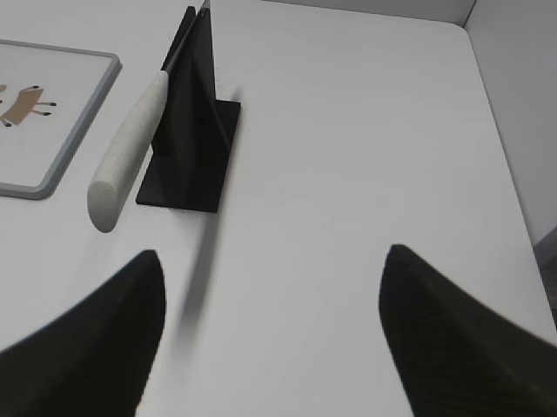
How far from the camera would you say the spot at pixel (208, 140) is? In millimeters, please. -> 439 millimeters.
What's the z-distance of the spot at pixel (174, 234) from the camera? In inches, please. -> 15.6 inches or so.
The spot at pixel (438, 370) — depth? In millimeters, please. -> The depth is 88 millimeters.
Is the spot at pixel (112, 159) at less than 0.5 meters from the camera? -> yes
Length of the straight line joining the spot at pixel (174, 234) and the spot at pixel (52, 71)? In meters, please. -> approx 0.271 meters
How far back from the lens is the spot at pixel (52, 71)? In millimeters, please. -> About 506 millimeters.
